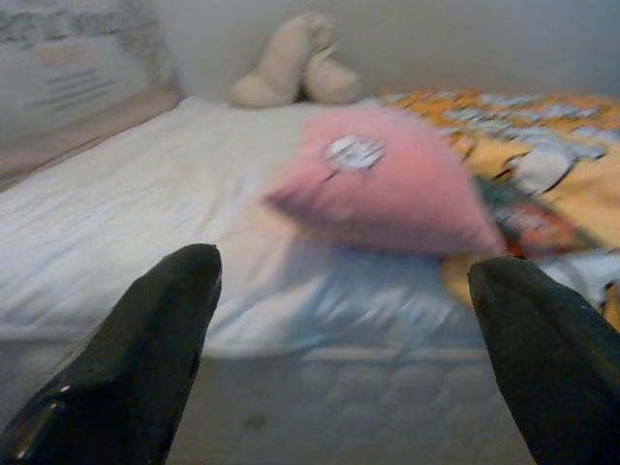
### Find the distance between the spot at pixel column 555, row 248 and the camera.
48.1cm.

### From this vantage point, how far off is the spot at pixel column 587, row 326?
6.7cm.

### I want to know how far the spot at pixel column 33, row 87 is from the camera.
88.4cm.

### For this image, is the spot at pixel column 286, row 351 less than 90cm away from the camera? Yes or no?
Yes.

### What depth does the camera see the spot at pixel column 289, row 395 at?
50.7cm.

### Give me the depth of the spot at pixel column 583, row 125.
103.2cm.

